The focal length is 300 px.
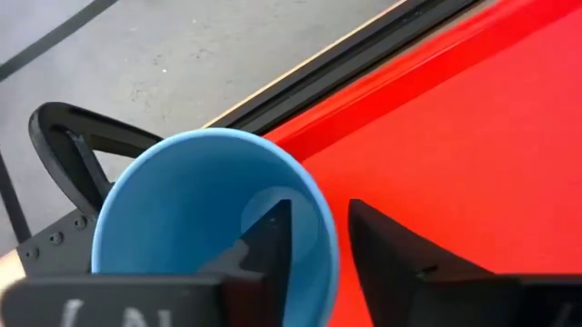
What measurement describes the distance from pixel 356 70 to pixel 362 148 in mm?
47

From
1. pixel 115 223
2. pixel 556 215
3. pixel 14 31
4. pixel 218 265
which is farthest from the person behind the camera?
pixel 14 31

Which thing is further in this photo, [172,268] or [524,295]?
[172,268]

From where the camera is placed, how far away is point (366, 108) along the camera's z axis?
0.174 m

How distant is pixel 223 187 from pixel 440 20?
153 millimetres

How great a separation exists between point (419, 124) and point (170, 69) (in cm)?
92.2

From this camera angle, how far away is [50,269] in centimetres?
19.5

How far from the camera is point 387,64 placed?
0.167 meters

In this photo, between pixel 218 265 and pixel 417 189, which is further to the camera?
pixel 417 189

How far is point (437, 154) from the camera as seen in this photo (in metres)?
0.174

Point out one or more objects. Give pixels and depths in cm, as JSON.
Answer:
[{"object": "cup", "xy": [214, 218], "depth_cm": 14.3}]

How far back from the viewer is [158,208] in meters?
0.106

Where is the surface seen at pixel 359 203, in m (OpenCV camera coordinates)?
(0.023, 0.013, 0.101)

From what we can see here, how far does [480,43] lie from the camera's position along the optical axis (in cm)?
16.5

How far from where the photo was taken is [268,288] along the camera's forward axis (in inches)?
2.47

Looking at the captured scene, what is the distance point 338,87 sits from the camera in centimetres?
17.7

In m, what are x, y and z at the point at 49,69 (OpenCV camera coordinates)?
(-0.862, -0.343, 1.028)

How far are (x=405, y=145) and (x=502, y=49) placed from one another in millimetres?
80
